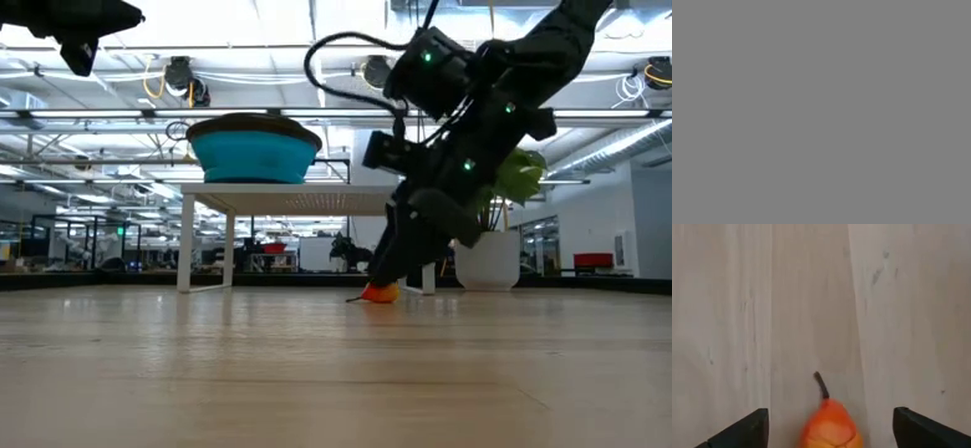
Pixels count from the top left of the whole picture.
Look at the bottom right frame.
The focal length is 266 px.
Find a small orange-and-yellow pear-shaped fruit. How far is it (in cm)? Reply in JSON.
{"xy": [828, 445], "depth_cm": 9.9}
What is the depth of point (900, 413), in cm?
10.0
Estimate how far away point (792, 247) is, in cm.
14.9
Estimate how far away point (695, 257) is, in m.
0.135
